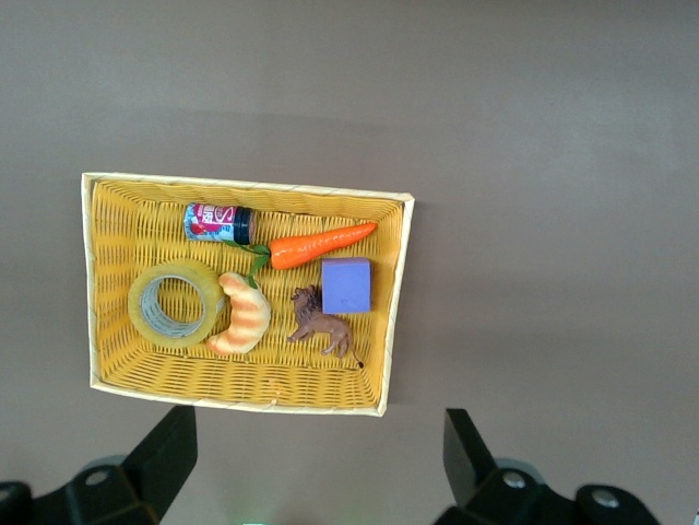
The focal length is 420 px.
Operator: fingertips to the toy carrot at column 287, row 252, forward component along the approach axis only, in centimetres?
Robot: Estimated 38.2 cm.
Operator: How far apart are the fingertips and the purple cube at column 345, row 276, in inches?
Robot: Looks like 14.3 in.
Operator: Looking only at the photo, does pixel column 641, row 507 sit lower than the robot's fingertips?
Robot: Yes.
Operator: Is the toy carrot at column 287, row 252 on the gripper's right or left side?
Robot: I'm going with left.
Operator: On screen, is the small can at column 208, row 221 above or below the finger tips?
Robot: The small can at column 208, row 221 appears above the finger tips in the frame.
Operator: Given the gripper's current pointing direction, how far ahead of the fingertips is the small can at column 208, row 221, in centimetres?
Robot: Roughly 36.3 cm ahead of the tips.
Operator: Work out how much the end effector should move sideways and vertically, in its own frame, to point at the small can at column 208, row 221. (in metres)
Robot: It's 0.162 m to the left and 0.070 m up.
